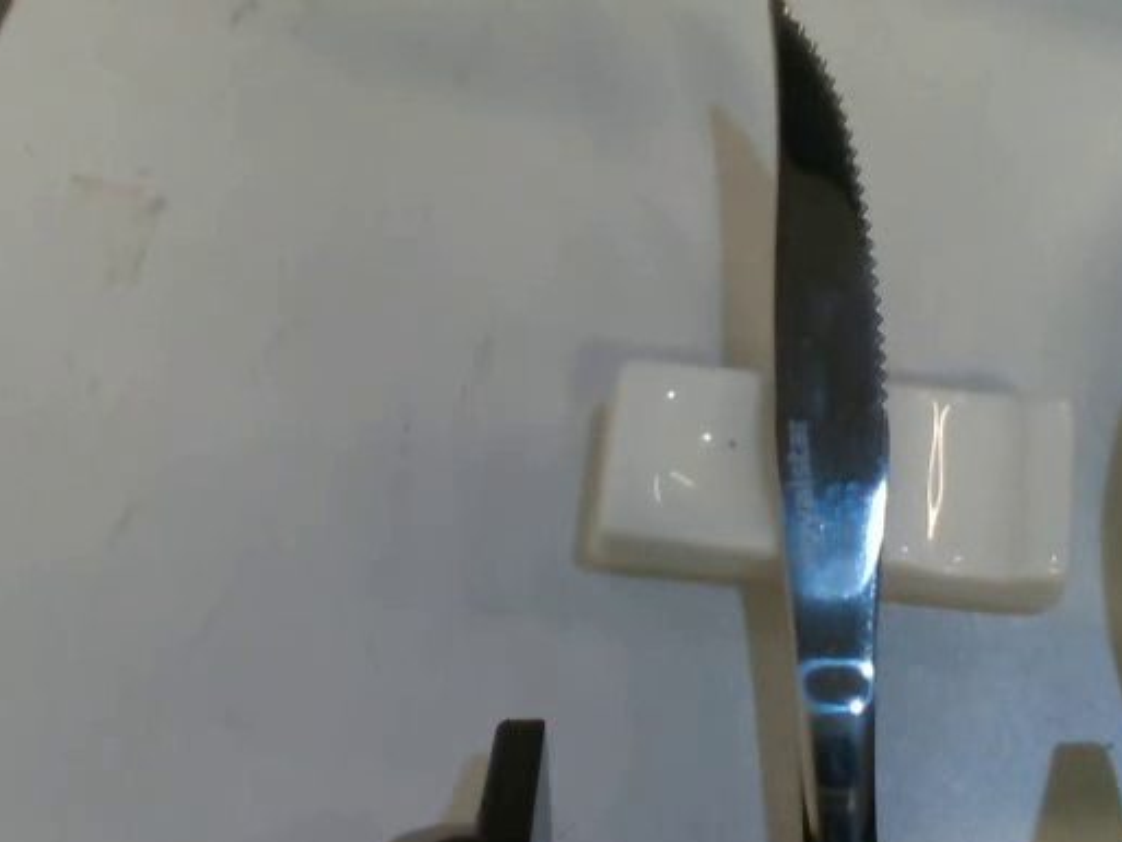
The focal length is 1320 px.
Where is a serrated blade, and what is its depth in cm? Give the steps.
Pixel: (834, 427)
Opposite edges: (782, 481), (885, 479)
Span in pixels = sqrt((885 - 782)**2 + (481 - 479)**2) = 103 px
True span ~ 1.6 cm
Distance from the camera = focal length * true span / span in pixels = 1320 * 1.6 / 103 = 20.5 cm
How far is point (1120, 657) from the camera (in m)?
0.214
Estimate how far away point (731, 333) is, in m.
0.234
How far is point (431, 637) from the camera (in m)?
0.221
